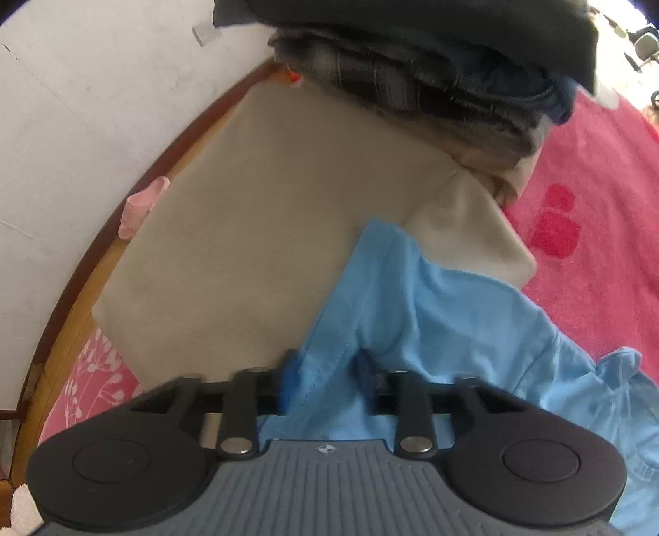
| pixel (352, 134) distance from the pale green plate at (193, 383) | no pale green plate in this image |
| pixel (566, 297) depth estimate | 17 centimetres |
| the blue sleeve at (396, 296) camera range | 12 centimetres |
